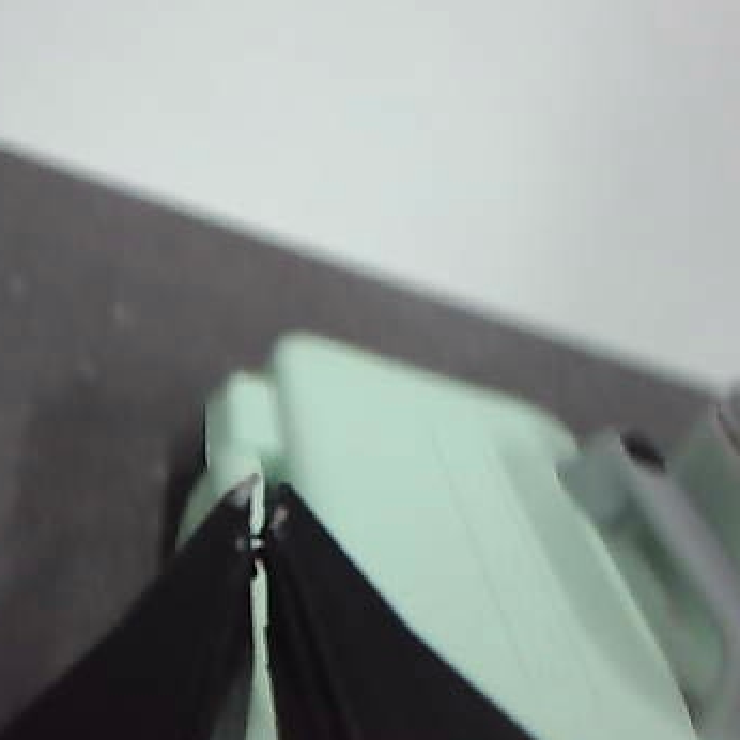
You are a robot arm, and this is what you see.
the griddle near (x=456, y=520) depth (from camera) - 0.379 m
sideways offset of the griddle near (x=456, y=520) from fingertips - 0.076 m to the right
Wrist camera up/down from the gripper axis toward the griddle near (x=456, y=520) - down
